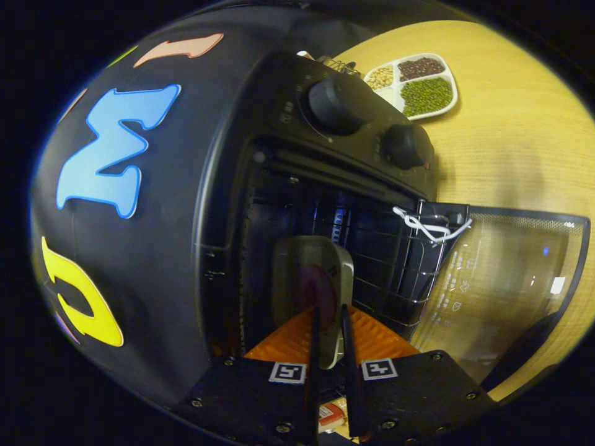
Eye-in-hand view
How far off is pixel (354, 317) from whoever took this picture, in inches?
Along the camera's viewing axis, pixel (354, 317) is 4.4 inches out.
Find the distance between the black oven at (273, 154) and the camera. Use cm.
The camera is separated from the black oven at (273, 154) by 7.8 centimeters.
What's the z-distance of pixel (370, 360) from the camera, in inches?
Measured from the camera, pixel (370, 360) is 2.3 inches away.
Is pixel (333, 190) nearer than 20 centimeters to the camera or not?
Yes
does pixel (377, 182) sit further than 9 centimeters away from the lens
Yes
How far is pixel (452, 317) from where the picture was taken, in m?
Seen from the camera, pixel (452, 317) lies at a depth of 0.128 meters.
